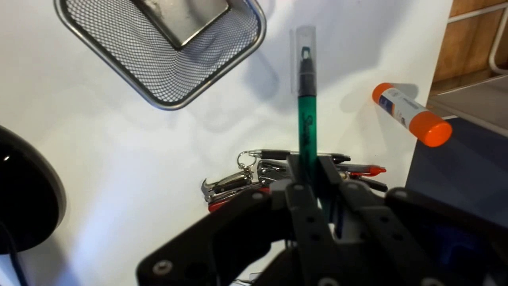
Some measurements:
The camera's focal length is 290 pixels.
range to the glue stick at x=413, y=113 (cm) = 29.0
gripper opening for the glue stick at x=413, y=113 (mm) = 27
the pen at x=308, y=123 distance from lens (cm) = 15.8
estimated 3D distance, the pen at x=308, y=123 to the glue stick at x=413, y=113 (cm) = 18.5
